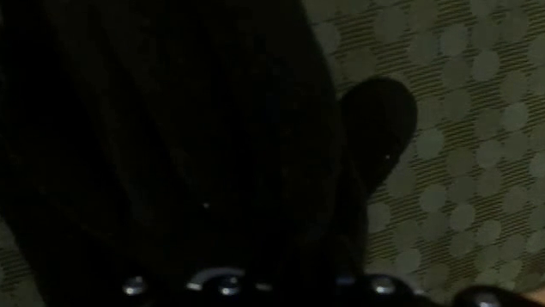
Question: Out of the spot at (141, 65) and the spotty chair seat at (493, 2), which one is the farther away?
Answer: spotty chair seat at (493, 2)

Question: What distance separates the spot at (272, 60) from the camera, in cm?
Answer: 17.2

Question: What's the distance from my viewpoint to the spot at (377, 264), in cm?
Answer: 29.3

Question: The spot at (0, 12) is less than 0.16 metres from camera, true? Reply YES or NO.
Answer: NO

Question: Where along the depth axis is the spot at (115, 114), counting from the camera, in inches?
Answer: 6.8

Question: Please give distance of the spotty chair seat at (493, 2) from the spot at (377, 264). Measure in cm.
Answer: 12.2

